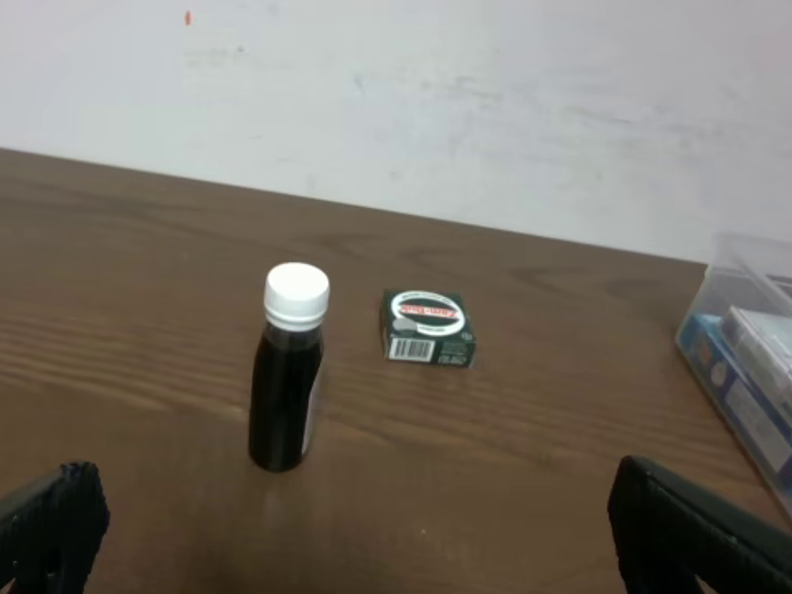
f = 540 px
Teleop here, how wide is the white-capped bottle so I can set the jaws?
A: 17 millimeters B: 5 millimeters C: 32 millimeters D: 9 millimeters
C
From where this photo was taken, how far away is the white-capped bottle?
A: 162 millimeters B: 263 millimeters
B
